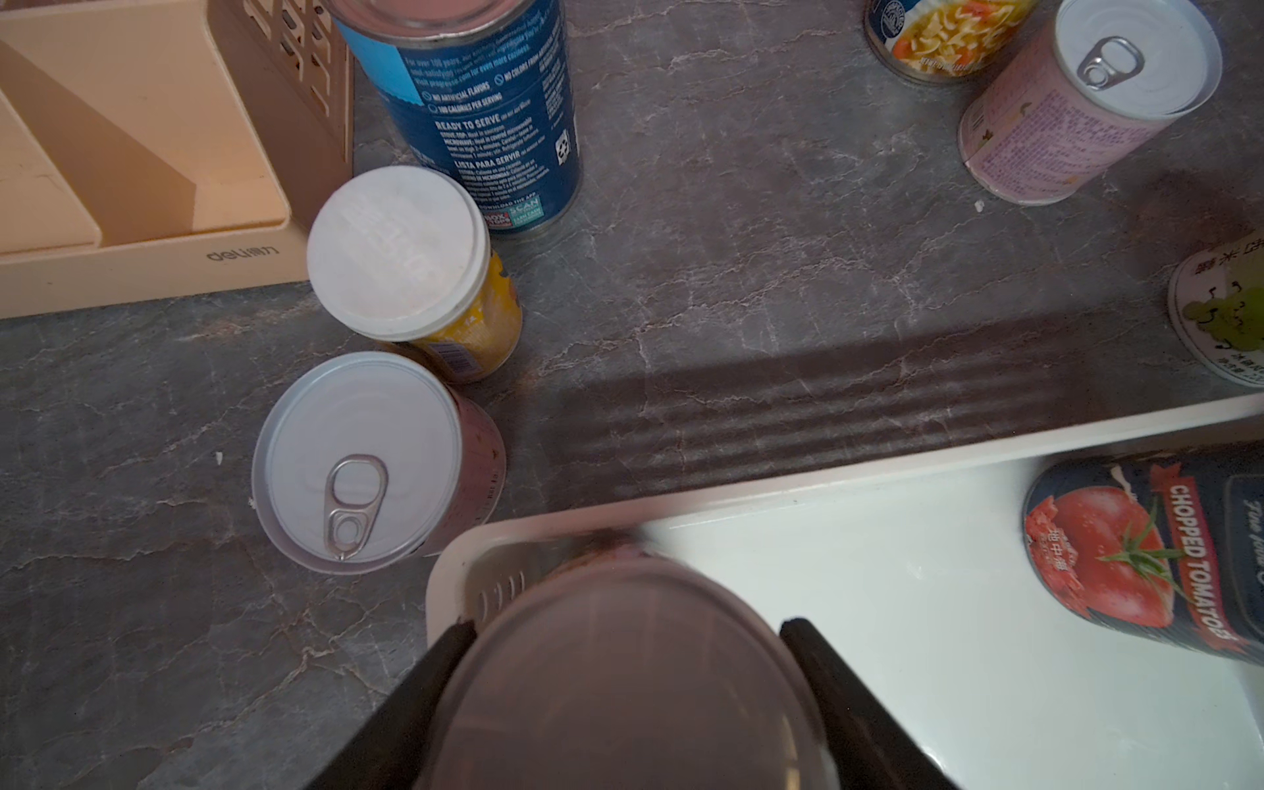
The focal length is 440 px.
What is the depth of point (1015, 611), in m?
0.205
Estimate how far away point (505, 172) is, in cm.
20.0
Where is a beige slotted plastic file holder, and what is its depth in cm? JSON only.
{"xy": [178, 108], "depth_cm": 20.1}
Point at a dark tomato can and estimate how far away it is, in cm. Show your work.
Location: (1143, 530)
Endpoints: (1143, 456), (1143, 636)
Apparent size = 636 − 456 = 180 px
True size ≈ 6.6 cm
Depth = focal length × true size ÷ apparent size = 440 × 6.6 ÷ 180 = 16.1 cm
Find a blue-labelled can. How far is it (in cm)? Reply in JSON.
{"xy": [467, 70], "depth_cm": 15.4}
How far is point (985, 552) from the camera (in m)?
0.210
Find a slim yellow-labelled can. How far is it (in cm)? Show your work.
Location: (405, 270)
Endpoints: (385, 341), (464, 190)
Apparent size = √((464 − 385)² + (341 − 190)²) = 170 px
True size ≈ 6.1 cm
Depth = focal length × true size ÷ apparent size = 440 × 6.1 ÷ 170 = 15.8 cm
